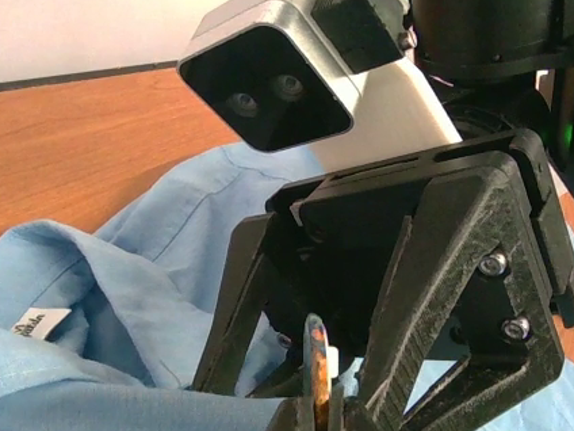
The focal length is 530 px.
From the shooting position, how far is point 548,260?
0.153 meters

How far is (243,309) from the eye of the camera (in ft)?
0.530

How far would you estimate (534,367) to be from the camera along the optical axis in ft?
0.462

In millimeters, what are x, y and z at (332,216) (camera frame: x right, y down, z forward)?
(15, 0, 174)

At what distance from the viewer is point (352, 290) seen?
18.8 centimetres

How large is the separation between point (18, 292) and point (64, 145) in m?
0.142

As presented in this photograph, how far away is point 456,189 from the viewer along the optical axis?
0.444 ft

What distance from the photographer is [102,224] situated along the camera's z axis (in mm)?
296

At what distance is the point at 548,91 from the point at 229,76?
0.485 ft

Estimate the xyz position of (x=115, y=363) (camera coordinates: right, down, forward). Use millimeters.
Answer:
(-71, 62, 220)

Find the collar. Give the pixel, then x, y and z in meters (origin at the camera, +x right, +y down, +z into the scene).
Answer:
[33, 258], at (-0.111, 0.019, 0.237)

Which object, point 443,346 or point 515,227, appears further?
point 443,346

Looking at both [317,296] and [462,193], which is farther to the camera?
[317,296]

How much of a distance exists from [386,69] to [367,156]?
0.111 feet

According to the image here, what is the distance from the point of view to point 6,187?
290mm

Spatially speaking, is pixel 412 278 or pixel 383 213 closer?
pixel 412 278

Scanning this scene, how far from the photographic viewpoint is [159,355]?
21.5 centimetres

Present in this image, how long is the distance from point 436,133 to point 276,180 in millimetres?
221
